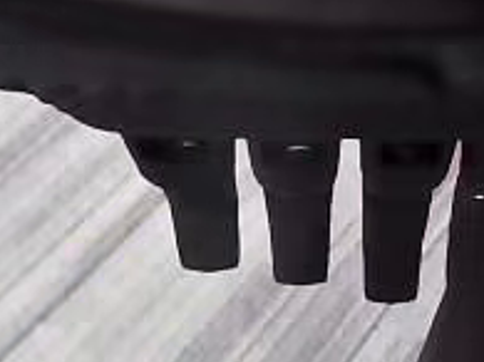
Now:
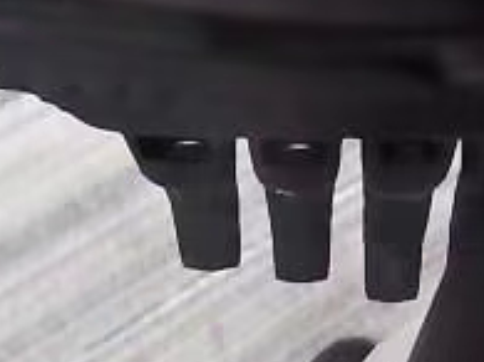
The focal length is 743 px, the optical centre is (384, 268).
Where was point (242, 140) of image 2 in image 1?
on the gripper
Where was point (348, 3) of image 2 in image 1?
on the gripper
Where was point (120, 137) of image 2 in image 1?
moved
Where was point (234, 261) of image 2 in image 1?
on the gripper
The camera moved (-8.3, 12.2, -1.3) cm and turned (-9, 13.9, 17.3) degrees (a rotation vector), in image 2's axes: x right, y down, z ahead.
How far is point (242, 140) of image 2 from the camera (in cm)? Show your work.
Match in image 1: it moves with the camera, so can't triangulate
Estimated depth ~ 6.7 cm
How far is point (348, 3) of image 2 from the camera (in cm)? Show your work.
Match in image 1: it moves with the camera, so can't triangulate
Estimated depth ~ 5.4 cm
